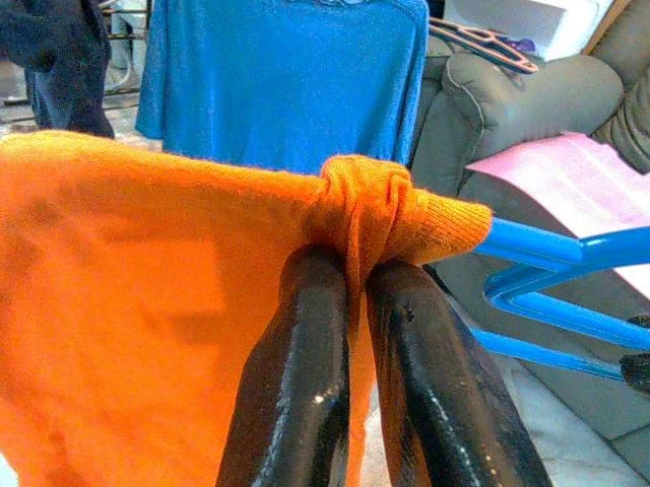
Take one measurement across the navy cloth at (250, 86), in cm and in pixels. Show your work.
True span ≈ 46.0 cm
Edges: (142, 86), (419, 86)
Span in pixels = 419 − 142 = 277 px
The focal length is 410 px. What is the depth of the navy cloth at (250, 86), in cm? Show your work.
Depth = focal length × true span ÷ span in pixels = 410 × 46.0 ÷ 277 = 68.1 cm
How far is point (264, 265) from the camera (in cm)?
10.1
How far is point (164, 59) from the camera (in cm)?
65.2
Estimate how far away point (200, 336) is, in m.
0.127
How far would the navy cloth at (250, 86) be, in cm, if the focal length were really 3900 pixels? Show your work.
Depth = focal length × true span ÷ span in pixels = 3900 × 46.0 ÷ 277 = 647.7 cm
